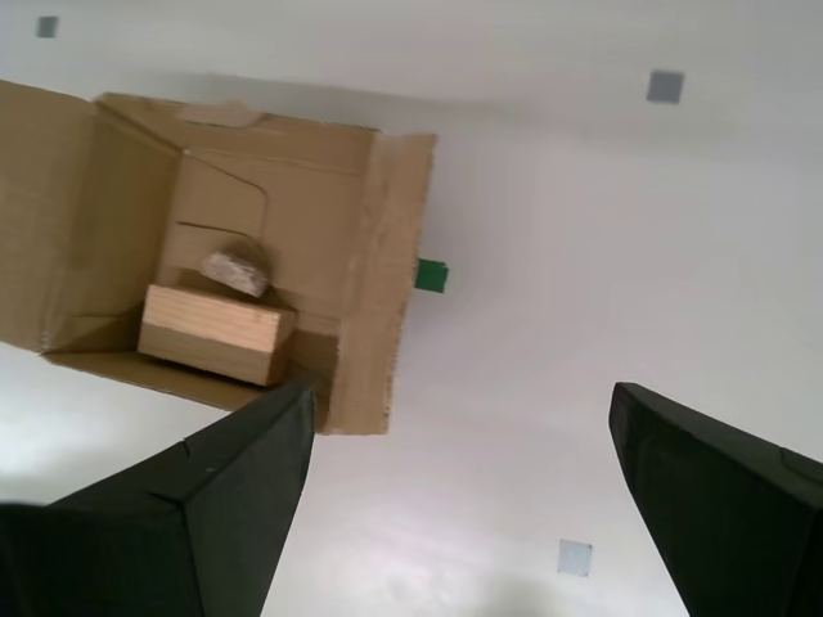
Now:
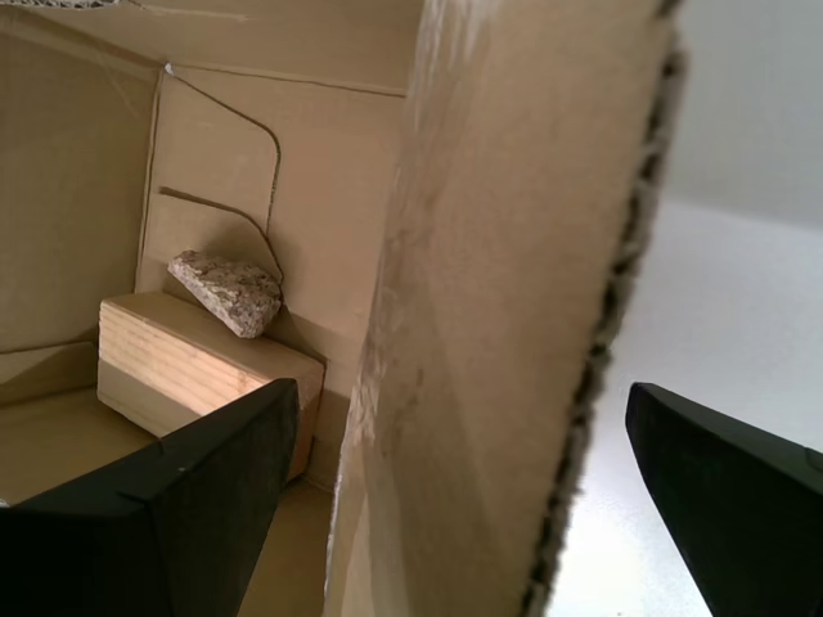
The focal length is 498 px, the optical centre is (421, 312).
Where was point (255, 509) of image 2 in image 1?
on the gripper
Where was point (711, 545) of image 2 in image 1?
on the gripper
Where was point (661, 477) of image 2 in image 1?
on the gripper
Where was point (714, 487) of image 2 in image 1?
on the gripper
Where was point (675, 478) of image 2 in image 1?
on the gripper
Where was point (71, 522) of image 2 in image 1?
on the gripper
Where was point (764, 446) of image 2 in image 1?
on the gripper
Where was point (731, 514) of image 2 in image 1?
on the gripper
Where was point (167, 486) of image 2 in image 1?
on the gripper
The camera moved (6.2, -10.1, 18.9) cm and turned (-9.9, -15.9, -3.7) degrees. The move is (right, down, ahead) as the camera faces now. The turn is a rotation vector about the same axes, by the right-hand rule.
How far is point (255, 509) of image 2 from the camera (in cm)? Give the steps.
In image 1: it moves with the camera, so can't triangulate
Depth by eye ≈ 8.4 cm
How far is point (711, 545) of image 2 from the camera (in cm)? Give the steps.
In image 1: it moves with the camera, so can't triangulate
Depth by eye ≈ 7.9 cm
